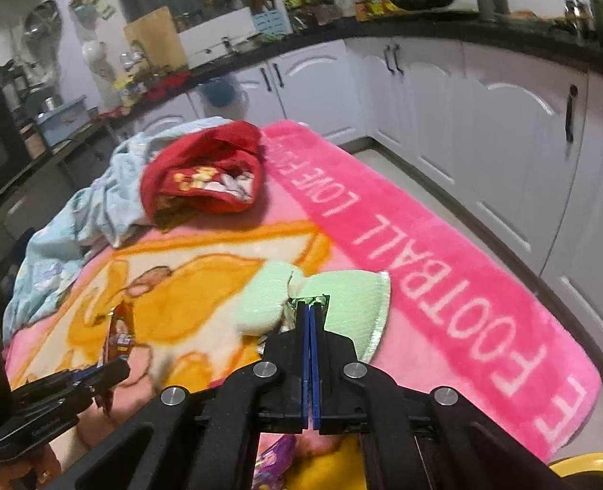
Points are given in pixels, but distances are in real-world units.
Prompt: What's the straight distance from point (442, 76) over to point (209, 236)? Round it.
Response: 83 cm

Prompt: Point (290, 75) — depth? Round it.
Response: 126 cm

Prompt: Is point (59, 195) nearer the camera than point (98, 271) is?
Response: no

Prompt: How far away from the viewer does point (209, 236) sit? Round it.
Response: 40 cm

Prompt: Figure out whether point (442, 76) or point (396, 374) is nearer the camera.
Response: point (396, 374)

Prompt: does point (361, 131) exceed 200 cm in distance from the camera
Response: no

